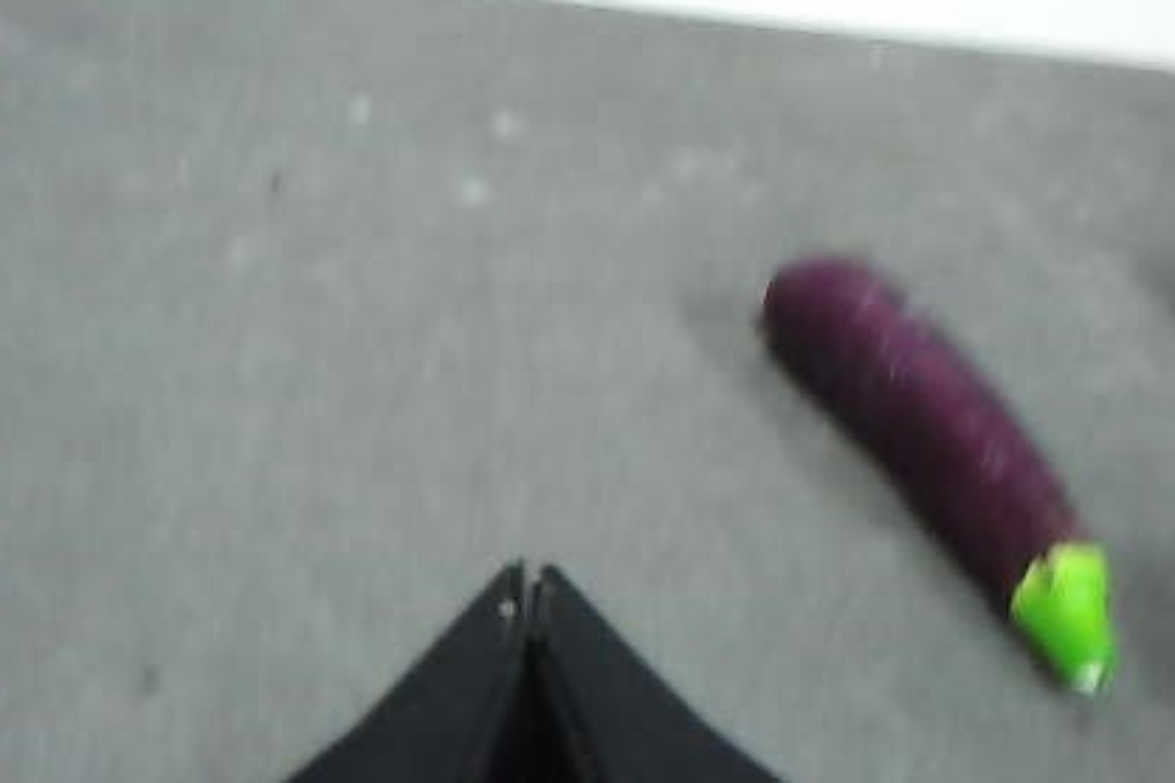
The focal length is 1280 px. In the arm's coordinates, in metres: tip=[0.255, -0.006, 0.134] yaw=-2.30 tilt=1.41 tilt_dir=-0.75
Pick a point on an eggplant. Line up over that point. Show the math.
Eggplant: at (945, 460)
Spot straight below the gripper: below the picture
Error right in the picture ≈ 0.132 m
Error up in the picture ≈ 0.193 m
Picture right, in the arm's axes = (cos(yaw), sin(yaw)) = (cos(-2.30), sin(-2.30)) = (-0.666, -0.746)
Picture up, in the arm's axes = (-sin(yaw), cos(yaw)) = (0.746, -0.666)
Move = error right × picture right + error up × picture up = 0.132 × (-0.666, -0.746) + 0.193 × (0.746, -0.666) = (0.056, -0.227) m
New position = tip + move = (0.255, -0.006) + (0.056, -0.227) = (0.311, -0.233) m
Length of the move = √(0.056² + (-0.227)²) = 0.234 m
Already lined up (within 0.02 m)? 0.234 ≥ 0.02, so no
